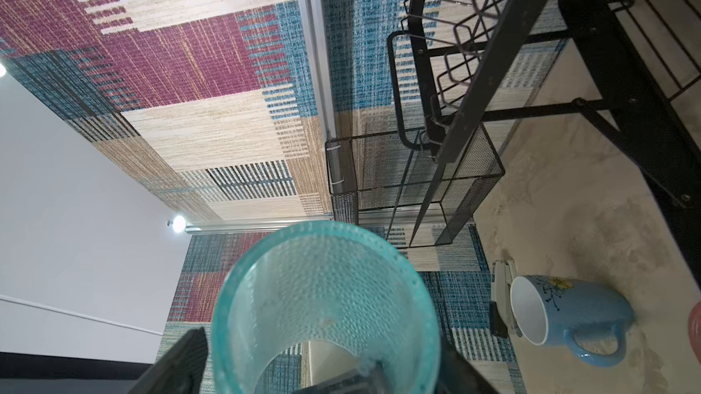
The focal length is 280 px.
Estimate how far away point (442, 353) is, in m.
0.08
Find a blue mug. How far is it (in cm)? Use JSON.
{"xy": [561, 308], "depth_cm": 34.4}
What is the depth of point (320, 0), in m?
0.35
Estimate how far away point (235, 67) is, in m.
0.50
